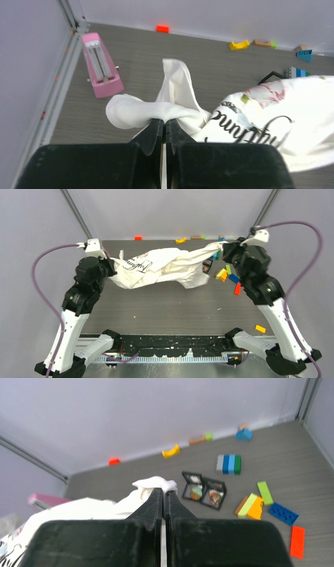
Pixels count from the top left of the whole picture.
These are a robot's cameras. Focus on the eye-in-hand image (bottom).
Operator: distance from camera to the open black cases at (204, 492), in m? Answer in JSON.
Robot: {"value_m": 0.596}
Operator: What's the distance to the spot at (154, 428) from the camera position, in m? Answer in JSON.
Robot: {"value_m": 0.708}
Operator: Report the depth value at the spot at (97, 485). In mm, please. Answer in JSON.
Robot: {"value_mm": 828}
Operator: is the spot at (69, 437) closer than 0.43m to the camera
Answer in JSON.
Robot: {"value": false}
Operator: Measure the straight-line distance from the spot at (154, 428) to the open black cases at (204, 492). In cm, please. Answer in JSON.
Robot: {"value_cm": 33.2}
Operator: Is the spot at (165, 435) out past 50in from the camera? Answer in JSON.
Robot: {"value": false}
